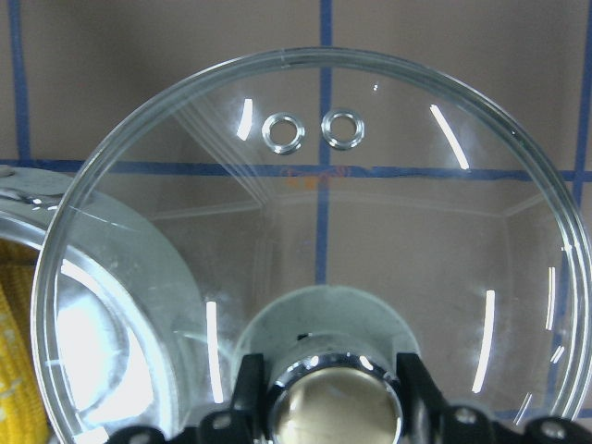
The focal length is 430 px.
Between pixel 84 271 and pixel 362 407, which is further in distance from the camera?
pixel 84 271

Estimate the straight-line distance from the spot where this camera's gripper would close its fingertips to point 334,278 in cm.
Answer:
21.5

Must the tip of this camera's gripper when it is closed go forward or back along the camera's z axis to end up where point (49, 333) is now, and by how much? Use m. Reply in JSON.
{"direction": "forward", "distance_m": 0.023}

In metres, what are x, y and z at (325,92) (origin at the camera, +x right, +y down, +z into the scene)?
(0.019, -0.103, 0.345)

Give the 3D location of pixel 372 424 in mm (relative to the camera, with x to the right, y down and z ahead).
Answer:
(20, 59, 122)

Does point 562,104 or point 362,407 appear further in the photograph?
point 562,104

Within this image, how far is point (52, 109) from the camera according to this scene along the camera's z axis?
33.1 cm

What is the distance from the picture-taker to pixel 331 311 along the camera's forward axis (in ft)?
0.475

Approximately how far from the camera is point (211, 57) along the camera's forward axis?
338 mm

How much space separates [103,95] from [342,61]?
239mm

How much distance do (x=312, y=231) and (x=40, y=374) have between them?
225 millimetres

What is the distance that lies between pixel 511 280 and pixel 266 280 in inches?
8.04

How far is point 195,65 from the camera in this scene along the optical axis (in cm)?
33.8

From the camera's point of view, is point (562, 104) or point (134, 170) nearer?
point (134, 170)

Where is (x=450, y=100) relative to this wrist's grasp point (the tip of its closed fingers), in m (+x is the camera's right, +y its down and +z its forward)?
(0.050, -0.108, 0.014)

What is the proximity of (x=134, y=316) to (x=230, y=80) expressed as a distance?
0.129 meters

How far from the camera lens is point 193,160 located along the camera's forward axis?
318 mm

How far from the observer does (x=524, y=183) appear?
1.073ft

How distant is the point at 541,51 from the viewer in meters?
0.363

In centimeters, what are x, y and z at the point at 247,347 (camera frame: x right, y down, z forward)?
(-1.9, 4.4, 14.7)

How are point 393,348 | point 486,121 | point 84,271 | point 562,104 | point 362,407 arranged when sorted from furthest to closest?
point 562,104, point 84,271, point 486,121, point 393,348, point 362,407

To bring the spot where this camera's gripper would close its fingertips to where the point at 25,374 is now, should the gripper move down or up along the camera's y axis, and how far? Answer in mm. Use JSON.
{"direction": "down", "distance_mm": 42}

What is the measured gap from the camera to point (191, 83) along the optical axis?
17.6cm

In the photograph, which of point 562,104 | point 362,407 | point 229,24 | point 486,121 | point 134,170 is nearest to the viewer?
point 362,407

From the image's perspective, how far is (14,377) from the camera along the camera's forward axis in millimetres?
274

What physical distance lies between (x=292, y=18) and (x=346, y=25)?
1.71 inches

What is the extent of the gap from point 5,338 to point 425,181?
12.92 inches
